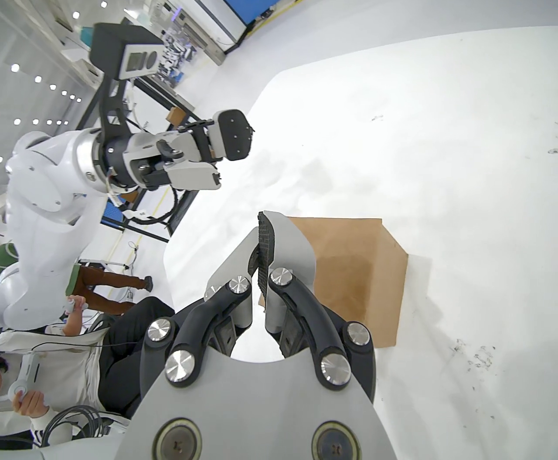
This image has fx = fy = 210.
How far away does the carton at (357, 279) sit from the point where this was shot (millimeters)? ~125 millimeters
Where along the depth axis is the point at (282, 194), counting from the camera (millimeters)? ~332 millimeters
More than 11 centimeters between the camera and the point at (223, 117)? yes
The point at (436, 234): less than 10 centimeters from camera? no
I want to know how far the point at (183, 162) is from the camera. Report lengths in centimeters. ~17.3 centimeters
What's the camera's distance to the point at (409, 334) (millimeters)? ~157 millimeters
